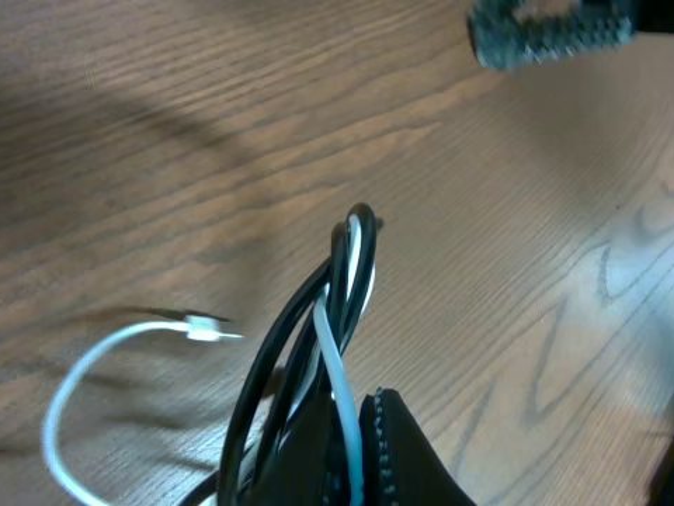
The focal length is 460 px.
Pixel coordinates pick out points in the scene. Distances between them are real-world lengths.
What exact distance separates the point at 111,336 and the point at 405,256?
18.5cm

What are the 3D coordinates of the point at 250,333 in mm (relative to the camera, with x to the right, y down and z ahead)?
(-49, 46, 261)

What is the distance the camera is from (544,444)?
347 millimetres

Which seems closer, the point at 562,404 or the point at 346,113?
the point at 346,113

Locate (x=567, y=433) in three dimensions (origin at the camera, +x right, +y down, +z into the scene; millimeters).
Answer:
(188, 147, 361)

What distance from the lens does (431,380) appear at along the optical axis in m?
0.310

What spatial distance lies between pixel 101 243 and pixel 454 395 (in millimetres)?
241

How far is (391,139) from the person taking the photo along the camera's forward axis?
1.066 feet

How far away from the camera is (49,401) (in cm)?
21.6

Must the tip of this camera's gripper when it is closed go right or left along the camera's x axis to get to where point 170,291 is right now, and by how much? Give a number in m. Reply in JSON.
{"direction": "left", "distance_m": 0.091}

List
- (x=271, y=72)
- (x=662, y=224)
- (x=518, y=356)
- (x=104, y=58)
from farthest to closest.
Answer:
(x=662, y=224) → (x=518, y=356) → (x=271, y=72) → (x=104, y=58)

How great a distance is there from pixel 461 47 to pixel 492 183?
0.117 metres

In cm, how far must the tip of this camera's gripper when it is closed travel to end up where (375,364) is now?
20.3

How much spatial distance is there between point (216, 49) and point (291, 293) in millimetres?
153

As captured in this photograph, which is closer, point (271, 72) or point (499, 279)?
point (271, 72)

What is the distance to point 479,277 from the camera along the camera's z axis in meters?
0.343

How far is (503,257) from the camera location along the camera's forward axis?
1.171 feet

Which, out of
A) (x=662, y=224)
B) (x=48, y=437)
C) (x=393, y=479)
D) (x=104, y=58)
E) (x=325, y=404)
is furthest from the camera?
(x=662, y=224)

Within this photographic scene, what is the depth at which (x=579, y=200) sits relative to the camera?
0.411m

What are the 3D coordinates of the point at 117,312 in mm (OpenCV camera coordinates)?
(-110, 30, 234)

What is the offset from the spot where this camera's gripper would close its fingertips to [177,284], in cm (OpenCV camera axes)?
(-8.8, -1.7, 15.3)

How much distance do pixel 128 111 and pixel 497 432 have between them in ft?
1.051

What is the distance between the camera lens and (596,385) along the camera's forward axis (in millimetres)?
384

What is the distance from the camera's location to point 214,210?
26.3 cm

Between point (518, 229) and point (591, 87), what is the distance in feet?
0.651

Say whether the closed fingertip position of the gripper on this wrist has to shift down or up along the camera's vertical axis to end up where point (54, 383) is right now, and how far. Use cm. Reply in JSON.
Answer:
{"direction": "down", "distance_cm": 2.7}

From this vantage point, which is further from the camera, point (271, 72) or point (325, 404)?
point (271, 72)
